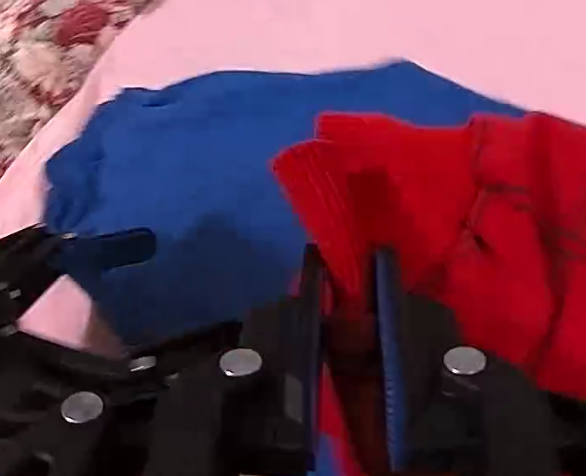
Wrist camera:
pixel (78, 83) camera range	58.9 cm
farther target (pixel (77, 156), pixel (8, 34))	pixel (8, 34)
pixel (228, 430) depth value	7.3 cm
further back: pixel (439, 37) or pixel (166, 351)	pixel (439, 37)
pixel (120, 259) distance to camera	28.6 cm
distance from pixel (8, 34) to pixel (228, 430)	65.0 cm
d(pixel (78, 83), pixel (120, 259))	39.8 cm
